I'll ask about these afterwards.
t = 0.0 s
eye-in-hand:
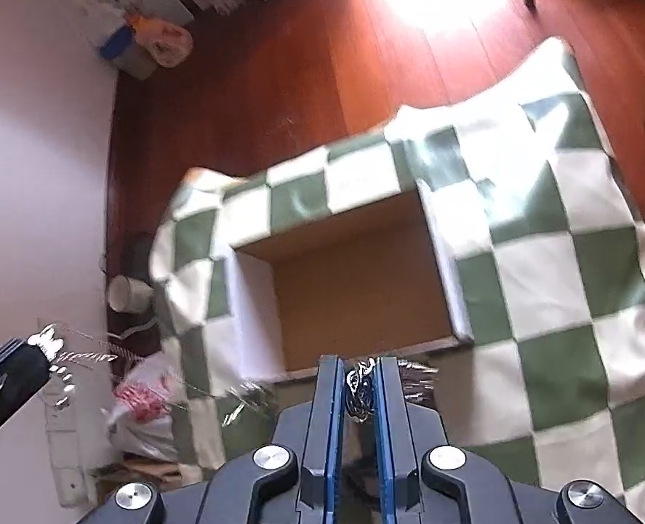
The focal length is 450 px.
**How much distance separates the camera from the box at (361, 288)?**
399 millimetres.

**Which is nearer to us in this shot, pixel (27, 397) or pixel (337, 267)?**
Pixel (27, 397).

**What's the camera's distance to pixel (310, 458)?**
81 millimetres.

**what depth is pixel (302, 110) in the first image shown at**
1075 millimetres.

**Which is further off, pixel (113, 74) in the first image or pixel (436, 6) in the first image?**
Pixel (113, 74) in the first image.

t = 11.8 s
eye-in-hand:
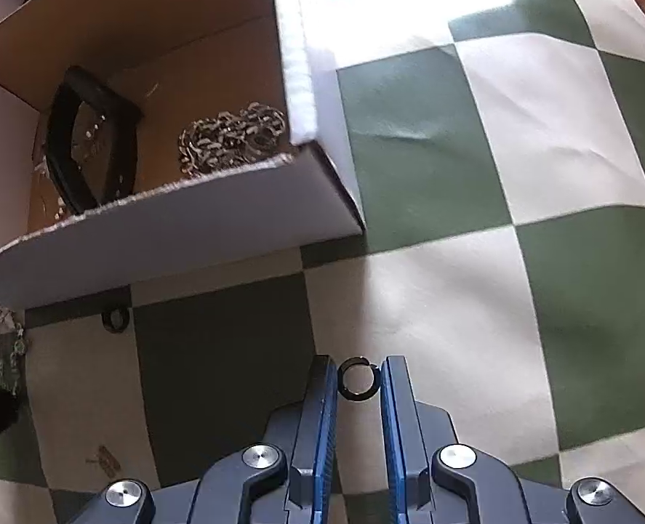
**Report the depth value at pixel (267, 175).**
94 millimetres.

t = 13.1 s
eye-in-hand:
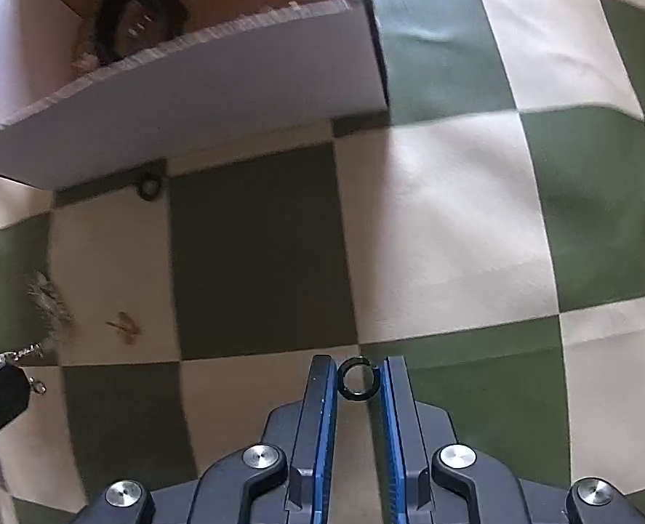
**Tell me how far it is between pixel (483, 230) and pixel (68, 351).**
195 millimetres.

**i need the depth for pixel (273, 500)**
72 millimetres.

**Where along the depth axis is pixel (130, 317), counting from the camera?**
185 millimetres.

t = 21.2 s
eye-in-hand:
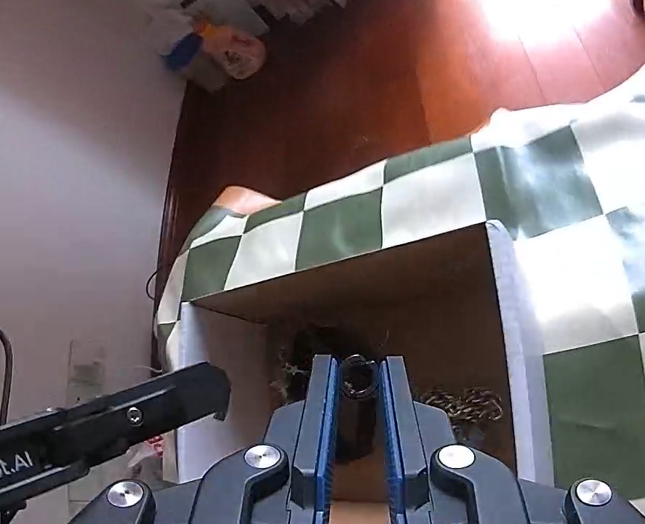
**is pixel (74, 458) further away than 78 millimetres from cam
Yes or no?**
Yes.

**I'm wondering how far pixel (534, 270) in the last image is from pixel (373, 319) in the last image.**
96 millimetres.

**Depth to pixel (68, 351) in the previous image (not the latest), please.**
192 millimetres.

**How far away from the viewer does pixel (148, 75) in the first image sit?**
1381 millimetres.

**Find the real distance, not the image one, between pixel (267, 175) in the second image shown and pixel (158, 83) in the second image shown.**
137 millimetres.

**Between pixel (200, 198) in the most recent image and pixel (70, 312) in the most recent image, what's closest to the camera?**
Pixel (70, 312) in the most recent image.

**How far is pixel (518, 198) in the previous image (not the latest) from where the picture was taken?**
154 millimetres.

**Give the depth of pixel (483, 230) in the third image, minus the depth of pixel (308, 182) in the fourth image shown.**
-849 millimetres.

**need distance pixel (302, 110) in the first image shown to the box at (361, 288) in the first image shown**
790 millimetres.

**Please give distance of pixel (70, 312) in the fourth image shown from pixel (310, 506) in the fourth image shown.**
991 millimetres.

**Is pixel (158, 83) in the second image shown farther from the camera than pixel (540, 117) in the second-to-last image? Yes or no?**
Yes.

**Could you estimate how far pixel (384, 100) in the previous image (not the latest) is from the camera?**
162 millimetres.

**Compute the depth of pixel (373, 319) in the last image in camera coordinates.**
256 millimetres.

